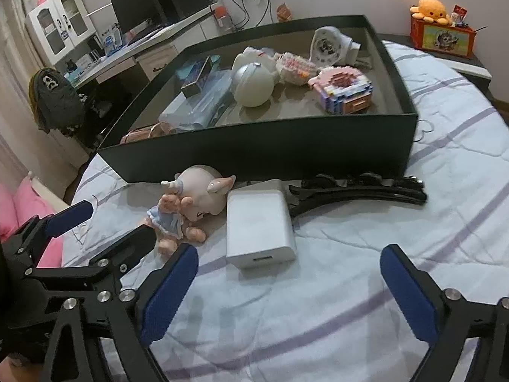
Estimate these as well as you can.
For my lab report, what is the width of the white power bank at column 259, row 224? 0.040 meters.
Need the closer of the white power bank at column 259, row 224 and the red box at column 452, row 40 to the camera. The white power bank.
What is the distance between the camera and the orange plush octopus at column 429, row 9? 0.701 meters.
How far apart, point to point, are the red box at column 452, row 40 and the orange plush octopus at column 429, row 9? 0.193 meters.
